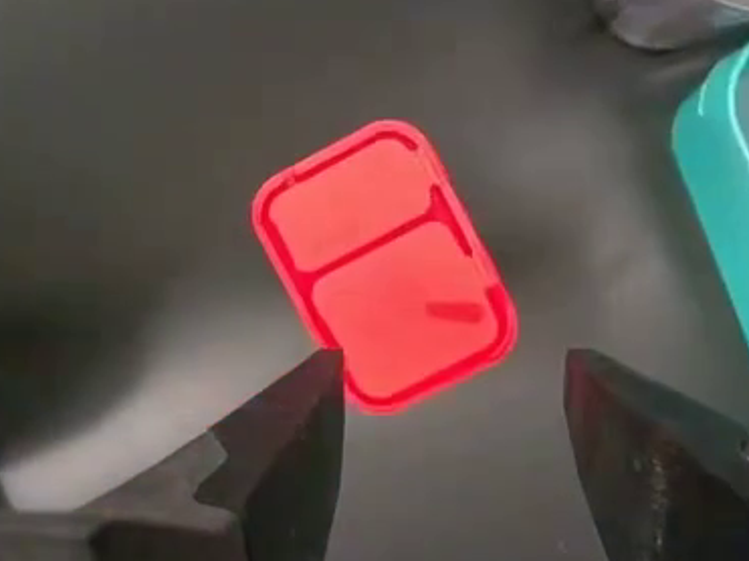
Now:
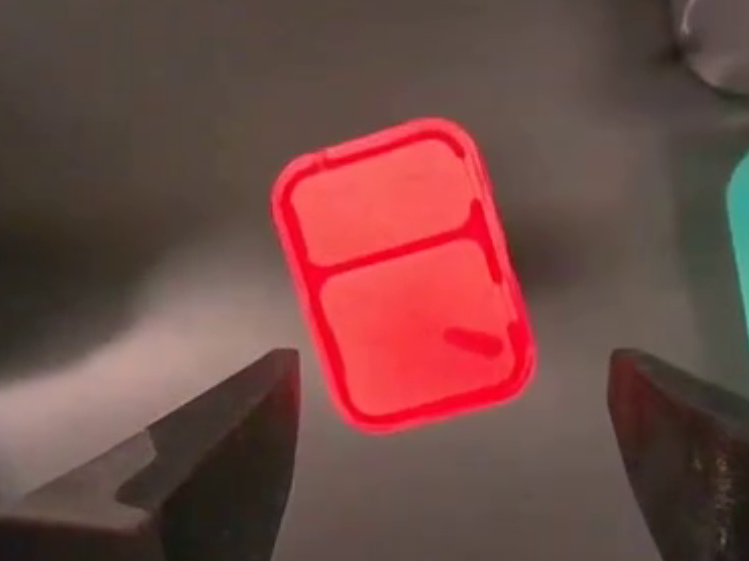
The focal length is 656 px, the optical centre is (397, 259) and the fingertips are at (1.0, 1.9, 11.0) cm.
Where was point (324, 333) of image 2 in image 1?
[322, 331]
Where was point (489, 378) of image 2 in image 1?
[477, 343]
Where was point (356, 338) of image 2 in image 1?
[351, 329]
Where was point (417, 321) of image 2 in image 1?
[402, 303]
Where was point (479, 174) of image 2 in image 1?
[433, 162]
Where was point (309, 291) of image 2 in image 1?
[302, 296]
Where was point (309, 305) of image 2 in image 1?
[305, 308]
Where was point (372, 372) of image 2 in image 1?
[372, 358]
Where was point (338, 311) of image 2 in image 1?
[331, 309]
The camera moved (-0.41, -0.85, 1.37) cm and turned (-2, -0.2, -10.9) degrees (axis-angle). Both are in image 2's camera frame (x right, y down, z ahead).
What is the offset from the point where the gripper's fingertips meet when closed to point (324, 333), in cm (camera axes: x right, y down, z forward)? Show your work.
Match in image 1: (322, 331)
Lens distortion: small
With the camera's turn undone = (322, 331) rotated by (2, 0.2, 10.9) degrees = (314, 293)
Disparity in y = 293 − 333 = -40 px
Pixels from centre = 293 − 259 = 34 px
Depth = (focal length × move down − pixels from centre × move ahead) / disparity = (656 × (-0.85) − 34 × 1.37) / (-40) = (-557.6 − 46.58) / (-40) = -604.18 / (-40) = 15.1 cm
Right of the camera = (x − centre x) × depth / focal length = (324 − 397) × 15.1 / 656 = -1.7 cm
Down from the camera = (y − centre y) × depth / focal length = (333 − 259) × 15.1 / 656 = 1.7 cm
From the fingertips = (right, down, depth) − fingertips = (-1.7, 1.7, 15.1) − (1.0, 1.9, 11.0) = (-2.7, -0.2, 4.1) cm
Between the fingers? no
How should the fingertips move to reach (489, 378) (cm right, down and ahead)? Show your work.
Match in image 1: (477, 343)
Lens distortion: small
With the camera's turn undone = (477, 343) rotated by (2, 0.2, 10.9) degrees = (464, 334)
Disparity in y = 334 − 378 = -44 px
Pixels from centre = 334 − 259 = 75 px
Depth = (focal length × move down − pixels from centre × move ahead) / disparity = (656 × (-0.85) − 75 × 1.37) / (-44) = (-557.6 − 102.75) / (-44) = -660.35 / (-44) = 15.0 cm
Right of the camera = (x − centre x) × depth / focal length = (489 − 397) × 15.0 / 656 = 2.1 cm
Down from the camera = (y − centre y) × depth / focal length = (378 − 259) × 15.0 / 656 = 2.7 cm
From the fingertips = (right, down, depth) − fingertips = (2.1, 2.7, 15.0) − (1.0, 1.9, 11.0) = (1.1, 0.8, 4.0) cm
Between the fingers? no
